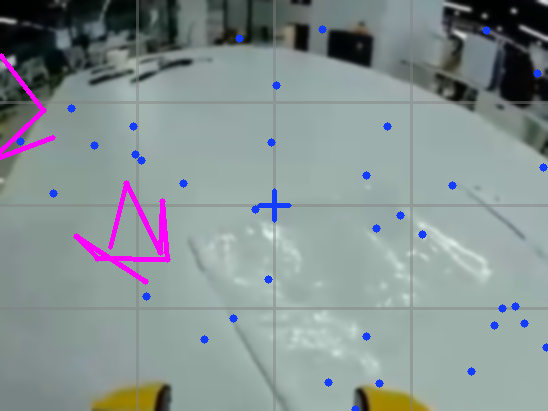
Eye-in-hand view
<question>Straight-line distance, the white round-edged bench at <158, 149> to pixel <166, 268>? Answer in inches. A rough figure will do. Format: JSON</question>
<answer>{"estimate_in": 9}</answer>
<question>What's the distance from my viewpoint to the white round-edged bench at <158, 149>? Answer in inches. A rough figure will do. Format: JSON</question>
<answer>{"estimate_in": 15}</answer>
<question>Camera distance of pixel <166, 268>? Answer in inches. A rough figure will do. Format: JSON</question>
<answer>{"estimate_in": 8}</answer>
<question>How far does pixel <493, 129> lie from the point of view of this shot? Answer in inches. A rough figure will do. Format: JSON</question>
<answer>{"estimate_in": 28}</answer>
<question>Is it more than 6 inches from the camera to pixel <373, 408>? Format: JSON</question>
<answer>{"estimate": false}</answer>
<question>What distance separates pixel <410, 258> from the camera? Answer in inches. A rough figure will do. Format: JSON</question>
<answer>{"estimate_in": 9}</answer>
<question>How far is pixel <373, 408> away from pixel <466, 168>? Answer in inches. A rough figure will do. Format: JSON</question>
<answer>{"estimate_in": 18}</answer>
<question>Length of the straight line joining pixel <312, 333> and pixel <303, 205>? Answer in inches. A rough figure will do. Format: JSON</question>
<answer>{"estimate_in": 5}</answer>
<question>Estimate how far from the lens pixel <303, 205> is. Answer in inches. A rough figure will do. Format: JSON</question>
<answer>{"estimate_in": 11}</answer>
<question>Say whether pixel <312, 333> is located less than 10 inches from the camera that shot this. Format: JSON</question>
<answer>{"estimate": true}</answer>
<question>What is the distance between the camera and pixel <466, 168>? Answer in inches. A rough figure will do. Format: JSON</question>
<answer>{"estimate_in": 16}</answer>
